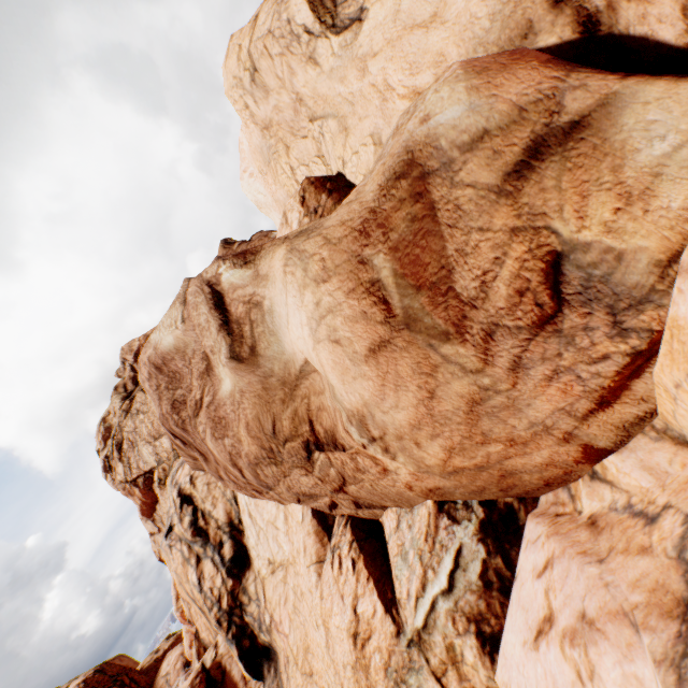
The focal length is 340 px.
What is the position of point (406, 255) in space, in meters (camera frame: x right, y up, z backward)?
(1.14, 1.60, -6.22)

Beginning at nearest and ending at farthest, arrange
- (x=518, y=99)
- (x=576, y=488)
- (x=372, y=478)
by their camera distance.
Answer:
(x=518, y=99) → (x=576, y=488) → (x=372, y=478)

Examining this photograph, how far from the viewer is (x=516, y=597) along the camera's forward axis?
21.0ft

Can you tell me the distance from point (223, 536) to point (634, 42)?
18.3 meters

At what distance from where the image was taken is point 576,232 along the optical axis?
5.10 metres

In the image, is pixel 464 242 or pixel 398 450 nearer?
pixel 464 242

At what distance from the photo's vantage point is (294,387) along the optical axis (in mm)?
8859

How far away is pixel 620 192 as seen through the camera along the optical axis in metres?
4.89

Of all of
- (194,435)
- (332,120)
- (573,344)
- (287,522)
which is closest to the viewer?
(573,344)

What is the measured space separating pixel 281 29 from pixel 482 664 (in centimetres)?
1746

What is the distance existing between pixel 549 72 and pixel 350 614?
1170cm

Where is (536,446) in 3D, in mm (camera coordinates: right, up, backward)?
(3401, -1809, -6062)

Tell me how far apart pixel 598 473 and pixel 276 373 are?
7.10 metres

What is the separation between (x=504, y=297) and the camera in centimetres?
543

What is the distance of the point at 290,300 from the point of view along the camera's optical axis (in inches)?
288

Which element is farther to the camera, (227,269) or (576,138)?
(227,269)

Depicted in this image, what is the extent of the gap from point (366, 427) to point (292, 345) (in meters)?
2.64

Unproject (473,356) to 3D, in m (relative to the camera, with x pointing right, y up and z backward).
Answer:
(2.09, -0.20, -5.56)

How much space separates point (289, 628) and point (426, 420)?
9.31m

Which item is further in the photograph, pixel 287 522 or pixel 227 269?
pixel 287 522

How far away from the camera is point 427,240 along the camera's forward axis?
632cm

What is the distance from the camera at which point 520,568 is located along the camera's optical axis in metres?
6.63

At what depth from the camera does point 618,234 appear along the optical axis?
481 cm
